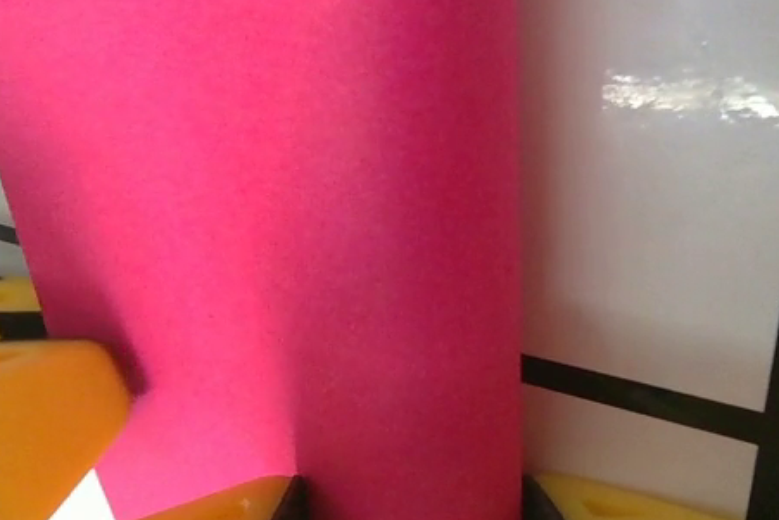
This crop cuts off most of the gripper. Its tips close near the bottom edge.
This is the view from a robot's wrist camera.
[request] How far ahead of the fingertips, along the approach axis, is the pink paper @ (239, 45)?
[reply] 0.3in
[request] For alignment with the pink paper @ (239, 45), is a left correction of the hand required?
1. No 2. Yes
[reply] 2. Yes
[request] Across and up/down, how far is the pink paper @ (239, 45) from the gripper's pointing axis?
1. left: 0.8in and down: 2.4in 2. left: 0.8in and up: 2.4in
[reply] 2. left: 0.8in and up: 2.4in
